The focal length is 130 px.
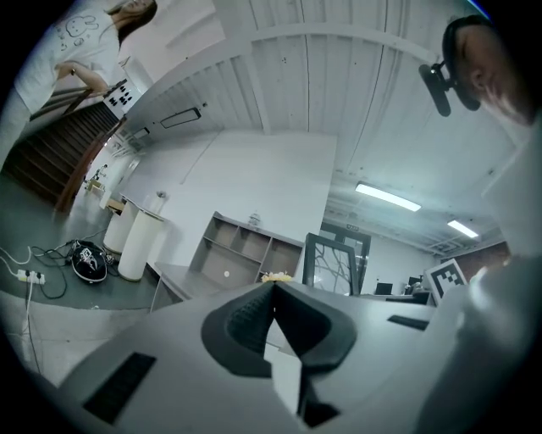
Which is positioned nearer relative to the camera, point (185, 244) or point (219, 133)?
point (185, 244)

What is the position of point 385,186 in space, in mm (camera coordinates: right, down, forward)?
(2025, -540, 1764)

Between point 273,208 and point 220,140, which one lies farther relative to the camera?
point 220,140

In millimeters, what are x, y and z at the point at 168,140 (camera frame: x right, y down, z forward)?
(-2703, -2041, 2567)

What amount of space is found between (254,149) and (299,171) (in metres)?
0.734

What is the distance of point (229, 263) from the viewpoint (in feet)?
3.549

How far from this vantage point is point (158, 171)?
200.3cm

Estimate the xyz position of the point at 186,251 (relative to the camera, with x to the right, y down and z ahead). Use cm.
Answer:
(-89.8, 37.2, 120.6)

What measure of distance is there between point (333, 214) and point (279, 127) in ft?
7.481

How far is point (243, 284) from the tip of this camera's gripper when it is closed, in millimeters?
1045

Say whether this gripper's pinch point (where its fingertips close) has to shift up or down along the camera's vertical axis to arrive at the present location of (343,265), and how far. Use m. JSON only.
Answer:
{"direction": "down", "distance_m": 0.040}

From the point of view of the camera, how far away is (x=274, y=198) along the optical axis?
4.104 ft

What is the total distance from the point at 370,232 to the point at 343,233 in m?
0.826

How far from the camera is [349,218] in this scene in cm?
293.1

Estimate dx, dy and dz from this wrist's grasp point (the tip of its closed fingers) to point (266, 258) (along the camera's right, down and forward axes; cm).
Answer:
(-3.9, 26.3, 83.7)

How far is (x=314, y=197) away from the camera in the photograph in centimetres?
117.9

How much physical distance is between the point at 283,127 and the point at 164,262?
2.397 meters

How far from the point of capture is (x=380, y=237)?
3043 mm

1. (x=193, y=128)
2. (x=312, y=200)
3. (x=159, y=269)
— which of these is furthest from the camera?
(x=193, y=128)

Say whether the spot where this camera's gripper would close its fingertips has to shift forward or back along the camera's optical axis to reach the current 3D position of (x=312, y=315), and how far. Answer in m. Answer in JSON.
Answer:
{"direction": "back", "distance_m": 0.048}

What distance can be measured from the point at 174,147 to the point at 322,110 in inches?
117.13

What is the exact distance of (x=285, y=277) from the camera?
0.712 m

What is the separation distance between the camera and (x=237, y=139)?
1.798 metres

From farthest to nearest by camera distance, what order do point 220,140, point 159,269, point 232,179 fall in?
point 220,140 > point 232,179 > point 159,269

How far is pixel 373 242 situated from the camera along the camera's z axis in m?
3.045

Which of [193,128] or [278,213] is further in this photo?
[193,128]

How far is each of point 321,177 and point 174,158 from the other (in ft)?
8.668
